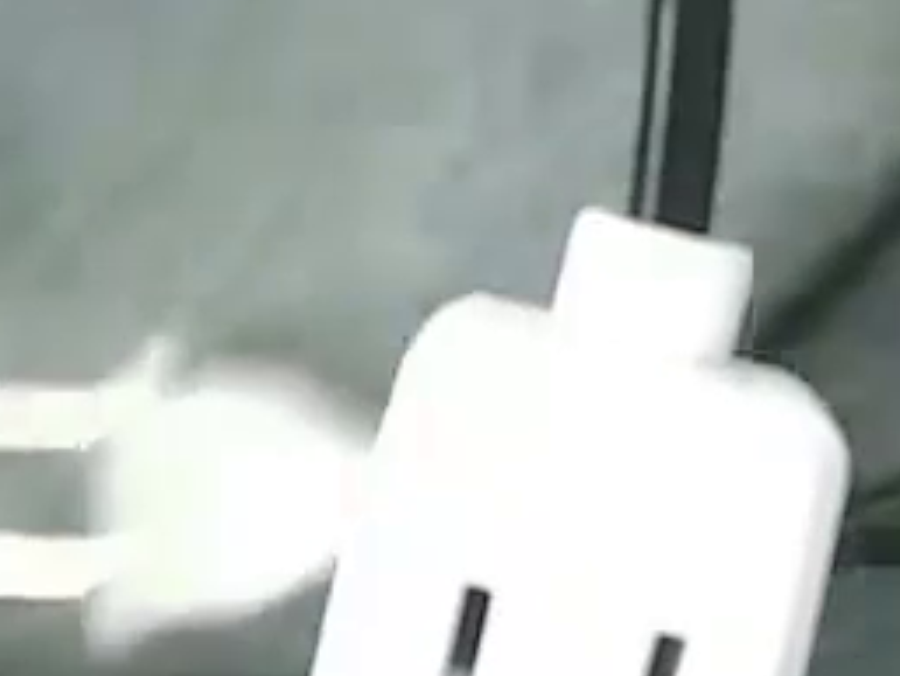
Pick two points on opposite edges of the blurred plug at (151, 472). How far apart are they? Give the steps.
Actual size ≈ 3.2 cm
Opposite edges: (111, 649), (181, 342)
Size in pixels = √((181 − 111)² + (649 − 342)²) = 315 px
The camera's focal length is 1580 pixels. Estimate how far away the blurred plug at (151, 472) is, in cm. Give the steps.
Depth = focal length × actual size / size in pixels = 1580 × 3.2 / 315 = 16.1 cm
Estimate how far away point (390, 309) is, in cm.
15.6
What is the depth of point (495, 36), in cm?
15.0
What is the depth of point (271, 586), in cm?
15.9
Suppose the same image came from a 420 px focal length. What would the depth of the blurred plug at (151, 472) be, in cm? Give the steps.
Depth = focal length × actual size / size in pixels = 420 × 3.2 / 315 = 4.3 cm
